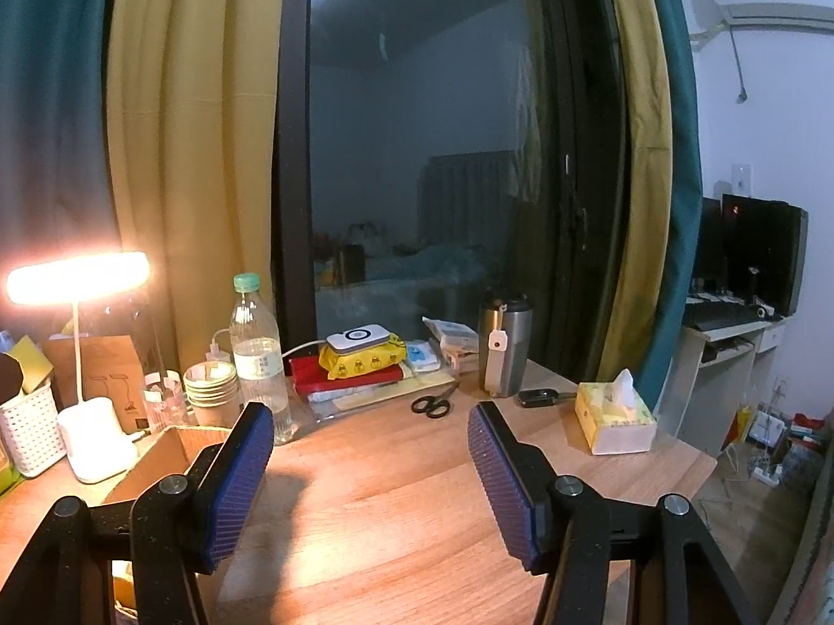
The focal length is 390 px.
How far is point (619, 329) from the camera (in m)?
1.013
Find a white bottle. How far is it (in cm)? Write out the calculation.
Pixel: (254, 326)
Edge pixels: (234, 363), (281, 355)
Size in the image = √((281 − 234)² + (363 − 355)²) = 48 px
True size ≈ 6.1 cm
Distance from the camera = focal length × true size / size in the image = 390 × 6.1 / 48 = 49.6 cm
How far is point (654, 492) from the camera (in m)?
0.337
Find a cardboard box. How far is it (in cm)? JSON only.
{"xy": [110, 364], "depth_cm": 46.5}
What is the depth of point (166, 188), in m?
0.532
